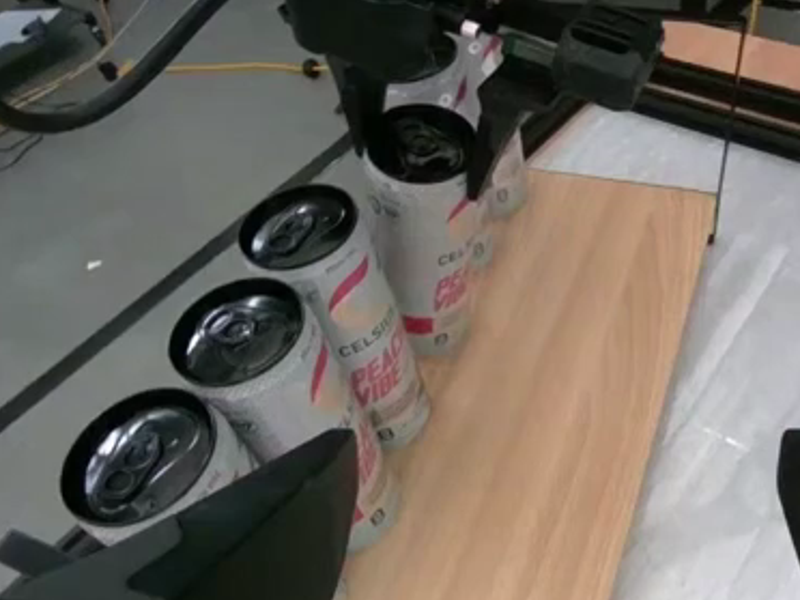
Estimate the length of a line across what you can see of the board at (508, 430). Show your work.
Physical size ≈ 12.8 cm
Opposite edges: (435, 408), (642, 473)
Size in pixels = sqrt((642 - 435)^2 + (473 - 408)^2) = 217 px
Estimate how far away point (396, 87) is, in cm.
38.0
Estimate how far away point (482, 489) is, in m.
0.385
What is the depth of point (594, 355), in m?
0.434
